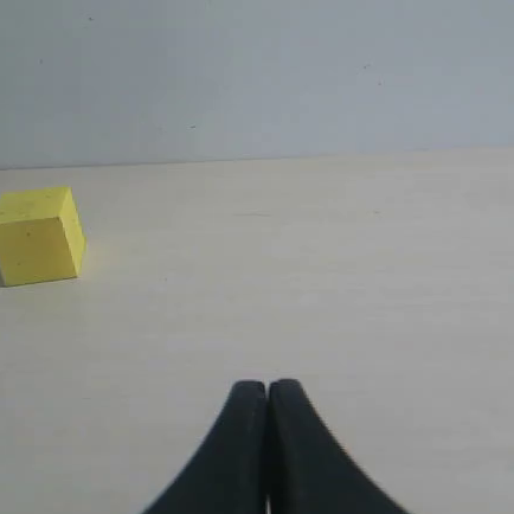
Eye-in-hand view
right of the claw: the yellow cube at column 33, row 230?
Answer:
nope
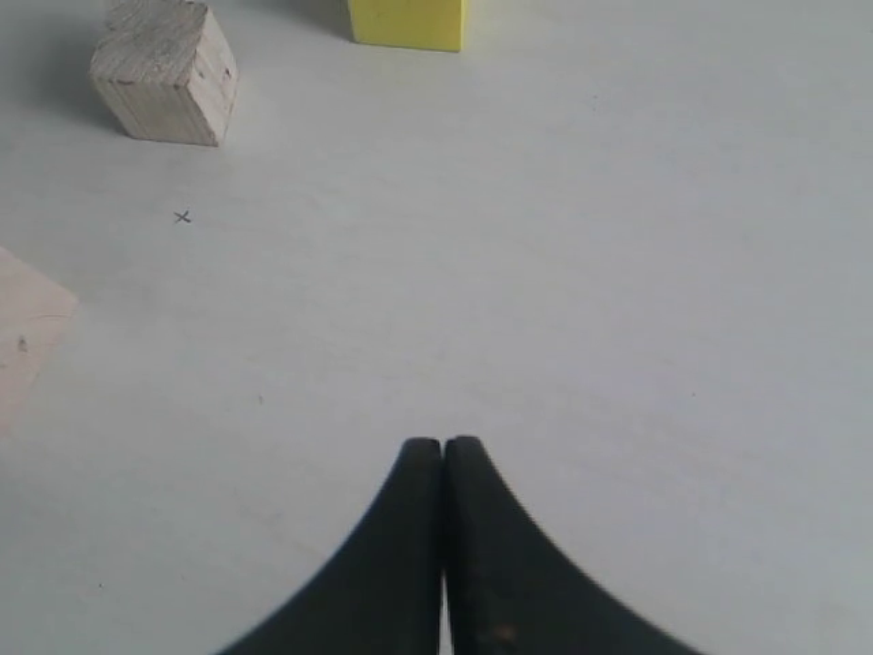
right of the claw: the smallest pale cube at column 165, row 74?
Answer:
nope
